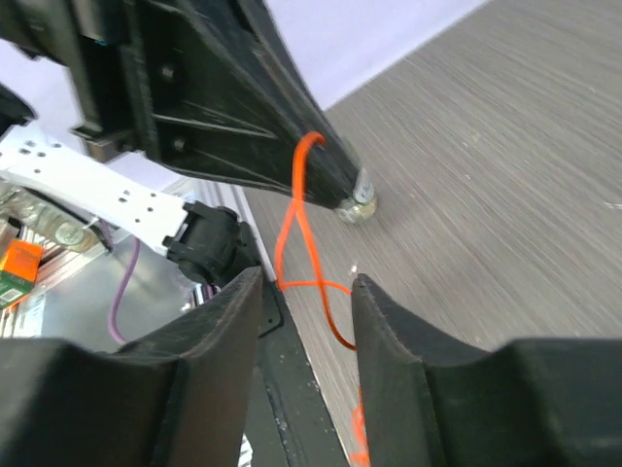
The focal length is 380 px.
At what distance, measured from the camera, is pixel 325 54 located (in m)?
0.681

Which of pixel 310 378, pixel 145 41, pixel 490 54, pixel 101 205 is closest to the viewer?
pixel 145 41

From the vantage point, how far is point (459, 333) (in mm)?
393

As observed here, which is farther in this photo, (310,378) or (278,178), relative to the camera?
(310,378)

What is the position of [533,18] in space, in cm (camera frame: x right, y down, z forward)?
(33.9, -32.8, 57.8)

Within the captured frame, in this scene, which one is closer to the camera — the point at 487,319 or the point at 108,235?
the point at 487,319

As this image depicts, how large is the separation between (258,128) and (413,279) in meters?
0.344

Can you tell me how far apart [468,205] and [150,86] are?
412 millimetres

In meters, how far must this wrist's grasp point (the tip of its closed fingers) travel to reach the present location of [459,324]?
0.304

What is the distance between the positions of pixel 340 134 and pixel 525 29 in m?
0.319

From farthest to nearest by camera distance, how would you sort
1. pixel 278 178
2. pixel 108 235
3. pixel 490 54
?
pixel 108 235, pixel 490 54, pixel 278 178

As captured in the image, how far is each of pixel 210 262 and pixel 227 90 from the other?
12.58 inches

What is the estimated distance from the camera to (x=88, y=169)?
1.343 ft

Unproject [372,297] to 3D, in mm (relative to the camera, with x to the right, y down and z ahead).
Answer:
(18, 19, 112)

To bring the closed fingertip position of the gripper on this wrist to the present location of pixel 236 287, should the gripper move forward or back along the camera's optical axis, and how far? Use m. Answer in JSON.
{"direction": "back", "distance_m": 0.029}

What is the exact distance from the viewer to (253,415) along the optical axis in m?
0.438

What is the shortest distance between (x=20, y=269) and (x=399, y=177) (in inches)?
29.83

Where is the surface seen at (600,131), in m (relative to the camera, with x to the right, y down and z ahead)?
(0.336, -0.118, 0.439)

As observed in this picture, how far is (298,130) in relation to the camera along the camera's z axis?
13.7 cm

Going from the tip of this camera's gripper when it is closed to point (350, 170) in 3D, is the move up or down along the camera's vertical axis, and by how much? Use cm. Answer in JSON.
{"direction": "up", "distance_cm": 4.2}

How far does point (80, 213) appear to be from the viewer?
70.5 cm

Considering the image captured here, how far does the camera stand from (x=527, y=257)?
0.402 metres

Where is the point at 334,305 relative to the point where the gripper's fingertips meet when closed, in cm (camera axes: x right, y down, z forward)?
(3.0, 7.1, 32.3)

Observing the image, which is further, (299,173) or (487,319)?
(487,319)

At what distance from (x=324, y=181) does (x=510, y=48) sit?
575 mm

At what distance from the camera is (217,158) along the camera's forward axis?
0.162 metres

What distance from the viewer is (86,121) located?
0.145 meters
